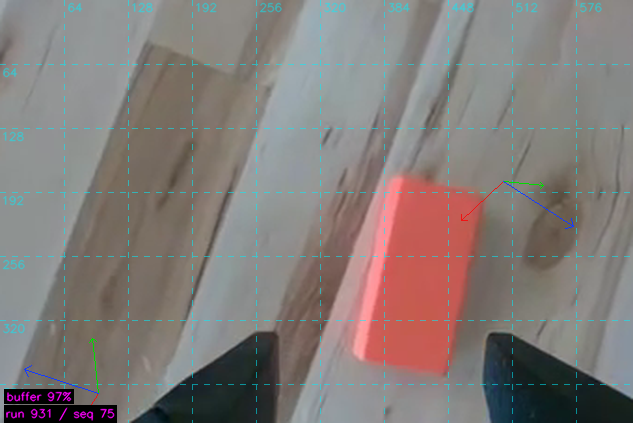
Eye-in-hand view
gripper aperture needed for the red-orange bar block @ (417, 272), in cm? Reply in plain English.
3.2 cm wide.
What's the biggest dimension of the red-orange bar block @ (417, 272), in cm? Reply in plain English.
My estimate is 6.0 cm.
